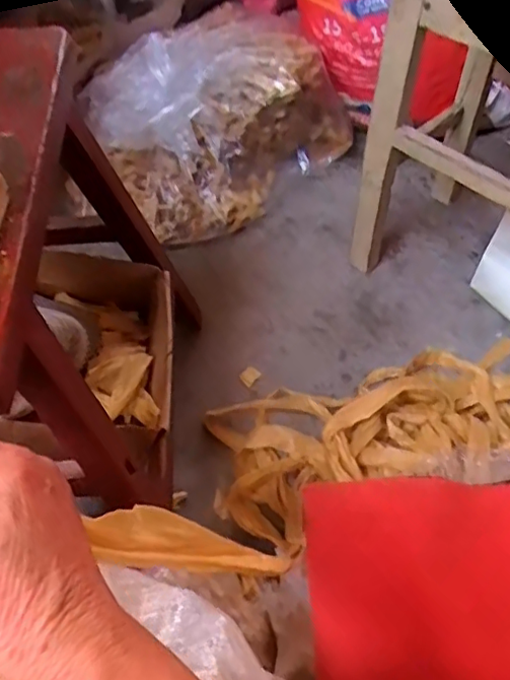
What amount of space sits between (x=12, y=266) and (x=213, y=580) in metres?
0.344

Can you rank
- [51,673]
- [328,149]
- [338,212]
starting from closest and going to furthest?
1. [51,673]
2. [338,212]
3. [328,149]

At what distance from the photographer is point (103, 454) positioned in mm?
529

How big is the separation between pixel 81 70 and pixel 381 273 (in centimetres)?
68.0

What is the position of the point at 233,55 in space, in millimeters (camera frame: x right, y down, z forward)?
(-31, -416, 876)

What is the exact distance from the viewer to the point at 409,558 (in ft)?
1.596

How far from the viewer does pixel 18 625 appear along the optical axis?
0.210m

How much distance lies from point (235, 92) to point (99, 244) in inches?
15.14

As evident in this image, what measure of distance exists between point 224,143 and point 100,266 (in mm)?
350

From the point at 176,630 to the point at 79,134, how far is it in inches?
16.91

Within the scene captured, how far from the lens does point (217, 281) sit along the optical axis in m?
0.930

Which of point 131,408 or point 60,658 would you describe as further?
point 131,408

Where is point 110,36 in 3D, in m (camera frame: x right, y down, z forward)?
(-0.299, -0.627, 1.237)

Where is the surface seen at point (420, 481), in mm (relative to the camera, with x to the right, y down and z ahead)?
(142, 121, 514)

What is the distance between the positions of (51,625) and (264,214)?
854mm

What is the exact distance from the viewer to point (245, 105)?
0.945 m

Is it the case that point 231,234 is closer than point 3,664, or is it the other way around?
point 3,664

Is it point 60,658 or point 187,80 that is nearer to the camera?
point 60,658

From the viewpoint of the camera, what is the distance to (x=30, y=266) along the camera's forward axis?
40.7 centimetres

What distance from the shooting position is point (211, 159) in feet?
3.142

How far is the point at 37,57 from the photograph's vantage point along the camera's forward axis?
0.538 metres

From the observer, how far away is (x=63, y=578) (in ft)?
0.724

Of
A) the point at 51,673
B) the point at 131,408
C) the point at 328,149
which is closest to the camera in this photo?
the point at 51,673
